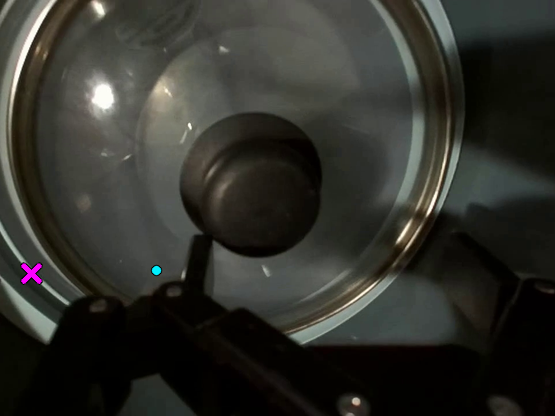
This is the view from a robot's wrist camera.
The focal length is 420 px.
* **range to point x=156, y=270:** 20.7 cm.
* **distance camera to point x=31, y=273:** 18.9 cm.
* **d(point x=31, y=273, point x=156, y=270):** 5.6 cm.
